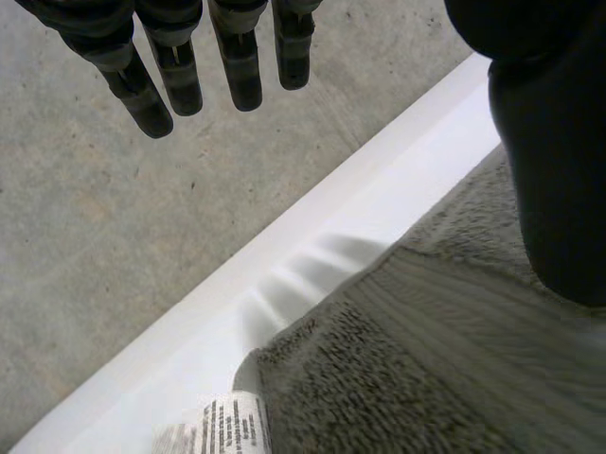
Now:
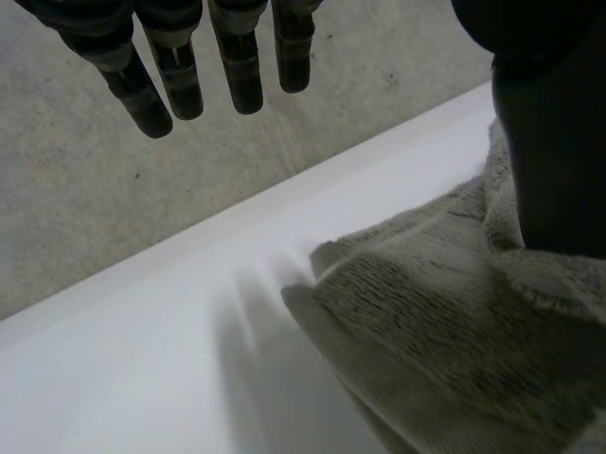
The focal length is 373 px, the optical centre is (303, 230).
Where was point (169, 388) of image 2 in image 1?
out of view
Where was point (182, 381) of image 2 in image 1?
out of view
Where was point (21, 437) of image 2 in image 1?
out of view
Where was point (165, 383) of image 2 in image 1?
out of view
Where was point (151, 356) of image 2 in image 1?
out of view
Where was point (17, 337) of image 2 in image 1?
out of view
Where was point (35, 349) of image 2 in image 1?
out of view
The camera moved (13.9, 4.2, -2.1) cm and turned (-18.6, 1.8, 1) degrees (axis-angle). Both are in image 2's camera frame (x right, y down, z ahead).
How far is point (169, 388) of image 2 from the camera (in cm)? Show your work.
In image 1: out of view, so can't triangulate
Estimated depth ≈ 21.7 cm
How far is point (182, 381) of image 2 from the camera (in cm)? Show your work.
In image 1: out of view, so can't triangulate
Estimated depth ≈ 21.7 cm
